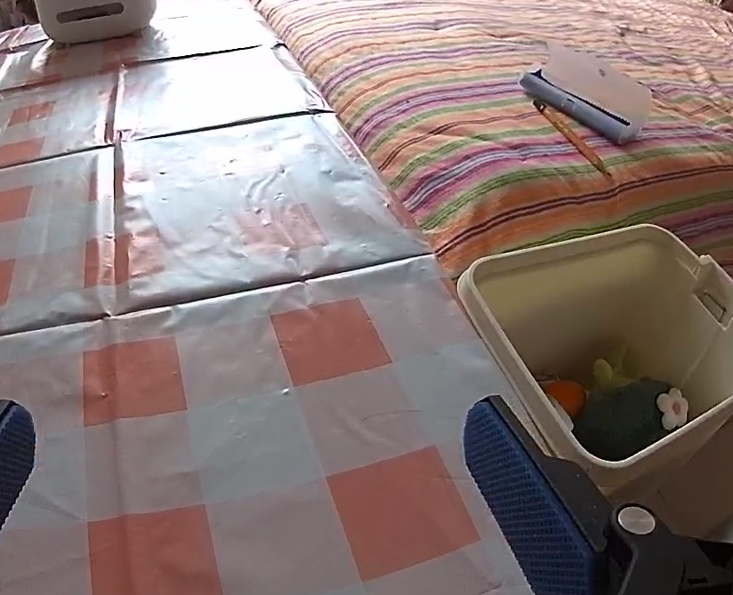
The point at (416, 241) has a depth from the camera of 38.7 centimeters.
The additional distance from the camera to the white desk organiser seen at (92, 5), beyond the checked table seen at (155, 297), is 35.9 centimeters.
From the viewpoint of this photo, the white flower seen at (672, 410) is 36.8 centimeters away.
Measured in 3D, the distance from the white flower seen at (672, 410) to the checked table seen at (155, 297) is 38.1 centimeters.
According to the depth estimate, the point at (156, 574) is 20.1 centimeters from the camera.
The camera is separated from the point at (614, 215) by 47.3 centimeters.
